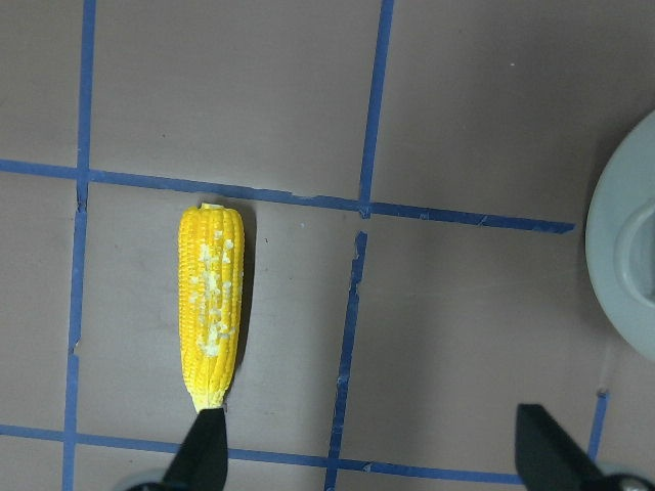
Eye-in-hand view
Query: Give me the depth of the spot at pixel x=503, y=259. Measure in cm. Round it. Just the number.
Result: 42
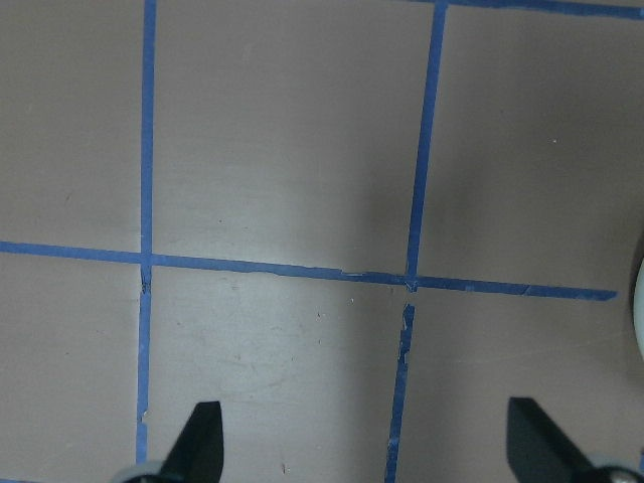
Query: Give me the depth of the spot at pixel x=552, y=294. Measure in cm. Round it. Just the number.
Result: 42
